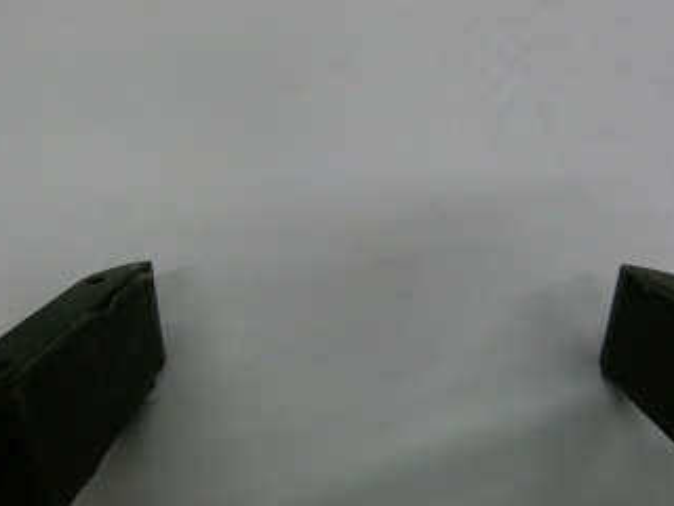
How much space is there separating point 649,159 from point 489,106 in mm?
46

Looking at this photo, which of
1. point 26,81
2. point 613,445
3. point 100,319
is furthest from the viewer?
point 26,81

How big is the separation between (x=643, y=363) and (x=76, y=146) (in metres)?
0.147

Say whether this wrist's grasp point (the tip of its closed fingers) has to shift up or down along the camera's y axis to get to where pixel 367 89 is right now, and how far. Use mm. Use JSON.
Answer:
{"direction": "up", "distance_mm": 57}

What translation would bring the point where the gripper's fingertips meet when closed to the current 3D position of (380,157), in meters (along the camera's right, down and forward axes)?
(0.002, -0.034, 0.014)

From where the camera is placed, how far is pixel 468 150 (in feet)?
0.422

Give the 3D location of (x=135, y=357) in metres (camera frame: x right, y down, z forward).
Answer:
(-0.035, 0.018, 0.079)

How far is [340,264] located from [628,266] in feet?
0.200

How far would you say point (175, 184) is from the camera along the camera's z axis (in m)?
0.125

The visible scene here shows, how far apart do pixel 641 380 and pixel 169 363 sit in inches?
3.73

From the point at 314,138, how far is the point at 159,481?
9.3 cm

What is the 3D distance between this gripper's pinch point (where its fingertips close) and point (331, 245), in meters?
0.015

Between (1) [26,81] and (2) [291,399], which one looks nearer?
(2) [291,399]

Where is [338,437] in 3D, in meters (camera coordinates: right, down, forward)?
(0.000, 0.039, 0.097)

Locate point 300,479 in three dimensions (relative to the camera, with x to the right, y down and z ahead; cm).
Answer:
(-0.8, 4.6, 9.3)

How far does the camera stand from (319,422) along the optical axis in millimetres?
98

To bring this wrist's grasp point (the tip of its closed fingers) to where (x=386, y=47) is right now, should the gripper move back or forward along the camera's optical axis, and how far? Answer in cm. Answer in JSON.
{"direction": "forward", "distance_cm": 3.3}

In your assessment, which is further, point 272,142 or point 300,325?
point 272,142

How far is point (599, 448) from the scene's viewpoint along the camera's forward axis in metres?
0.095

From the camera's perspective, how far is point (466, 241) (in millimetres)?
116

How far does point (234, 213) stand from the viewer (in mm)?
120

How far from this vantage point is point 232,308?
0.109m

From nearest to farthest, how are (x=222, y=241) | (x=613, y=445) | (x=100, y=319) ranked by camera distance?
(x=100, y=319) < (x=613, y=445) < (x=222, y=241)

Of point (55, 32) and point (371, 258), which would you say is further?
point (55, 32)

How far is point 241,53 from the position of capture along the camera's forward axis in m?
0.146

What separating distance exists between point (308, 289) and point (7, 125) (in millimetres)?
105

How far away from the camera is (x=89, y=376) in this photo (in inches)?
2.63
